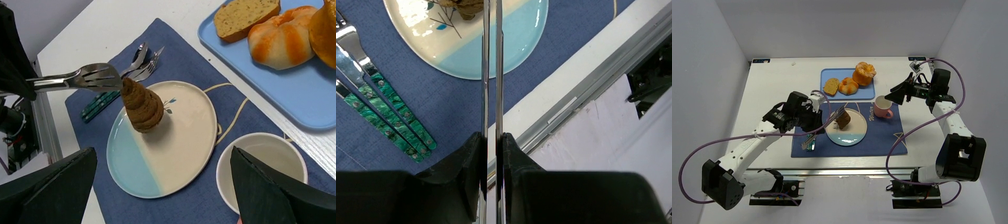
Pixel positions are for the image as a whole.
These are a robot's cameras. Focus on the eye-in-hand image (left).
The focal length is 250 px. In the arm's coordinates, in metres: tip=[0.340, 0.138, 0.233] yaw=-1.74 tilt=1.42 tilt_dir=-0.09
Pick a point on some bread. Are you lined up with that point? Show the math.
Bread: at (142, 105)
Spot straight below the gripper: (220, 196)
Gap right in the picture ≈ -0.112 m
Gap up in the picture ≈ 0.147 m
Picture right, in the arm's axes = (cos(yaw), sin(yaw)) = (cos(-1.74), sin(-1.74)) = (-0.168, -0.986)
Picture up, in the arm's axes = (-sin(yaw), cos(yaw)) = (0.986, -0.168)
Move = gap right × picture right + gap up × picture up = -0.112 × (-0.168, -0.986) + 0.147 × (0.986, -0.168) = (0.164, 0.086) m
Goal = tip + move = (0.340, 0.138) + (0.164, 0.086) = (0.504, 0.224) m
Length of the move = √(0.164² + 0.086²) = 0.185 m
Lined up (within 0.02 m)? 0.185 ≥ 0.02, so no
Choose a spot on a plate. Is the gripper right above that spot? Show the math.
Plate: at (187, 137)
Spot straight below the gripper: (220, 196)
Gap right in the picture ≈ -0.073 m
Gap up in the picture ≈ 0.118 m
Picture right, in the arm's axes = (cos(yaw), sin(yaw)) = (cos(-1.74), sin(-1.74)) = (-0.168, -0.986)
Picture up, in the arm's axes = (-sin(yaw), cos(yaw)) = (0.986, -0.168)
Move = gap right × picture right + gap up × picture up = -0.073 × (-0.168, -0.986) + 0.118 × (0.986, -0.168) = (0.129, 0.052) m
Goal = tip + move = (0.340, 0.138) + (0.129, 0.052) = (0.469, 0.190) m
Length of the move = √(0.129² + 0.052²) = 0.139 m
Lined up (within 0.02 m)? 0.139 ≥ 0.02, so no
